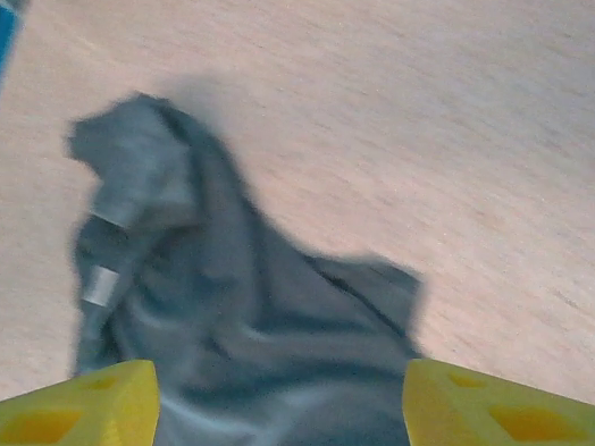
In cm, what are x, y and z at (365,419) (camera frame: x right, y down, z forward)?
(4.0, 11.6, 26.5)

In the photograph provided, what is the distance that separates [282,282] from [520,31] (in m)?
0.24

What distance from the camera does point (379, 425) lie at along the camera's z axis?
10.29 inches

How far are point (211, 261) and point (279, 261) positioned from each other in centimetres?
5.0

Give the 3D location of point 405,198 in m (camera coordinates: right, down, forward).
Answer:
(0.073, -0.017, 0.307)

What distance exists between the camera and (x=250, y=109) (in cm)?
37.7

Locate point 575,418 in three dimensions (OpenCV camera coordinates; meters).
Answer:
(0.041, 0.029, 0.068)

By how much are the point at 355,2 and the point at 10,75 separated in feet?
1.46

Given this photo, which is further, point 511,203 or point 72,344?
point 72,344

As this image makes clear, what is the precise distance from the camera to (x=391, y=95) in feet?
1.09

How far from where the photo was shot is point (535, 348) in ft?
0.84

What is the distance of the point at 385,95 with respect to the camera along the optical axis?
1.093 ft

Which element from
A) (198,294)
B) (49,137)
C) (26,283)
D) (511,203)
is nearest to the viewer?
(511,203)

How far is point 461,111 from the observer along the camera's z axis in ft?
1.01

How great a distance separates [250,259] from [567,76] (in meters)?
0.24

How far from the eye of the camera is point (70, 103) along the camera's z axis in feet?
1.55

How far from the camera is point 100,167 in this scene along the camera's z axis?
33.1 centimetres

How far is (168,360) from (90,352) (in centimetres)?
8.0

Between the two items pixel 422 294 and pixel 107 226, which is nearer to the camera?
pixel 422 294

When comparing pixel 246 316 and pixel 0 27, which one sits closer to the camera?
pixel 246 316

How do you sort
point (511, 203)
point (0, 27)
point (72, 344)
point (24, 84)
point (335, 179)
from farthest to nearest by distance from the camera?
point (0, 27) > point (24, 84) > point (72, 344) > point (335, 179) > point (511, 203)

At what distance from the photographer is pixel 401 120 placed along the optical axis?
1.061 feet

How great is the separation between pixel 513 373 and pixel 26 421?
0.843ft
